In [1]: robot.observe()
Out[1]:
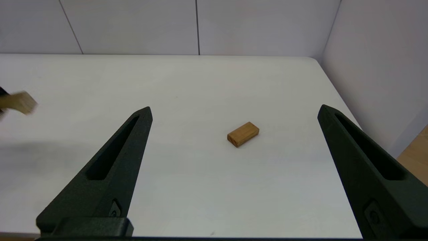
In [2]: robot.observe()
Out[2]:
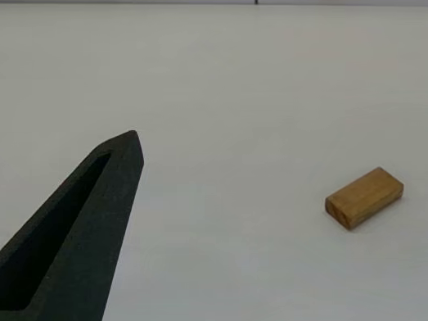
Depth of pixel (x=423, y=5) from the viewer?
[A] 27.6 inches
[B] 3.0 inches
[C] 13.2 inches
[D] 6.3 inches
A
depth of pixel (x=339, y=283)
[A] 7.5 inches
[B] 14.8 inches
B
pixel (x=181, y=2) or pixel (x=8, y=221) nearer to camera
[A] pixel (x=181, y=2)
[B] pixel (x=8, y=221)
B
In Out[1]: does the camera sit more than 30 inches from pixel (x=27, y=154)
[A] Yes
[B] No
B
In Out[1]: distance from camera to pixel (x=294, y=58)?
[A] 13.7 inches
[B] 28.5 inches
B
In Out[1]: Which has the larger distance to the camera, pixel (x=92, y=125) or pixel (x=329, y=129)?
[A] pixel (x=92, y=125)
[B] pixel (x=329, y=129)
A
